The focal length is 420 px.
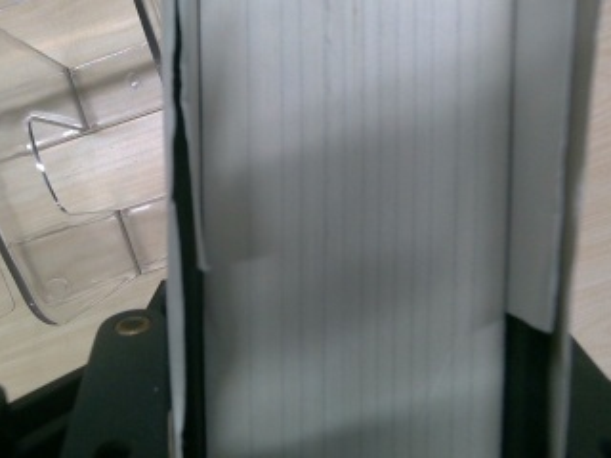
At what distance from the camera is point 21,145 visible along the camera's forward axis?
25.6 centimetres

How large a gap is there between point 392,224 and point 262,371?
29 millimetres

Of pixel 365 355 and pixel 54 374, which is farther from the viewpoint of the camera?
pixel 54 374

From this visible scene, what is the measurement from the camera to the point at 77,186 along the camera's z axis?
0.264 meters

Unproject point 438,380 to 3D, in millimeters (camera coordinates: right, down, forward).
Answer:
(20, 23, 66)

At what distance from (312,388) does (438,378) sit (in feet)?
0.064

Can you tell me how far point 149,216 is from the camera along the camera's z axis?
0.894 feet

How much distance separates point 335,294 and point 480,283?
0.022 meters

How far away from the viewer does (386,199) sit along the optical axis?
62mm

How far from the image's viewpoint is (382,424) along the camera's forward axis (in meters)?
0.066

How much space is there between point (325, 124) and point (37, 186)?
0.891ft

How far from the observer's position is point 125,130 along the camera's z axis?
0.863 ft

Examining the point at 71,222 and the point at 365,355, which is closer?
the point at 365,355

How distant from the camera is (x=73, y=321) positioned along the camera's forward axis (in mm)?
277

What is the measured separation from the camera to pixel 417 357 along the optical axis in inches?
2.56

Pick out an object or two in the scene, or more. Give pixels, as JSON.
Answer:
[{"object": "clear holder", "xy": [42, 191]}]

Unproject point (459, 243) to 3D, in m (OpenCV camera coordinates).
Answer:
(0.023, 0.002, 0.064)

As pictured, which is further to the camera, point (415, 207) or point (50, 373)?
point (50, 373)
